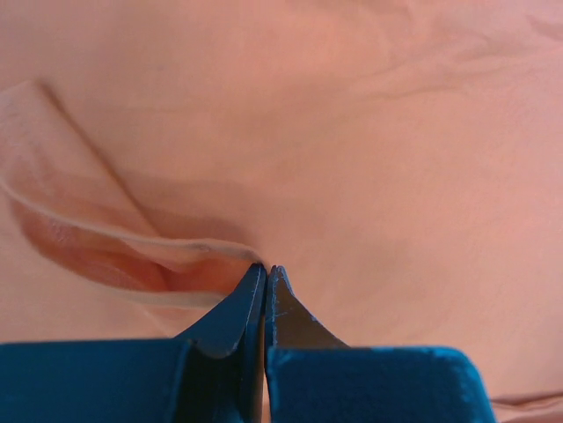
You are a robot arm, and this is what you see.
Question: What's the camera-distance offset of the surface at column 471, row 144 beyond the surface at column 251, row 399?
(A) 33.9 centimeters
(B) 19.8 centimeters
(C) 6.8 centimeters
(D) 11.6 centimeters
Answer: D

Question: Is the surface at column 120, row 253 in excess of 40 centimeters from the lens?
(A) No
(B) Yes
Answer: A

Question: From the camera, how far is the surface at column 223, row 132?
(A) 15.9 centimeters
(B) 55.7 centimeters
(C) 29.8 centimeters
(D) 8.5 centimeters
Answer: A

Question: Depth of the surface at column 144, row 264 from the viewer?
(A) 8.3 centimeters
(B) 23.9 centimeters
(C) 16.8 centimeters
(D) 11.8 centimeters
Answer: C

